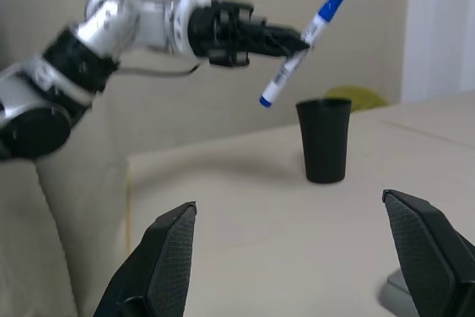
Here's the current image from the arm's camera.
Is the black cup at (x=323, y=117) thinner than 4.9 inches in width? -> yes
Which way in the image, up or down, should the robot move the white marker at (x=323, y=18) to put it at the black cup at (x=323, y=117)? -> down
